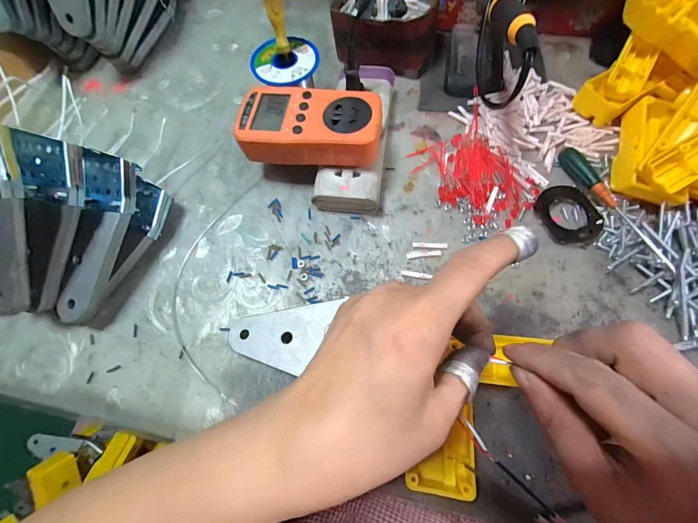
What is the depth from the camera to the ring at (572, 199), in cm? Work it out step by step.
Edges: (547, 188), (590, 242)
Actual size across the view ≈ 6.5 cm
Size in pixels = √((590 - 547)² + (242 - 188)²) = 69 px
Focal length ≈ 300 px
Depth = focal length × actual size / size in pixels = 300 × 6.5 / 69 = 28.3 cm
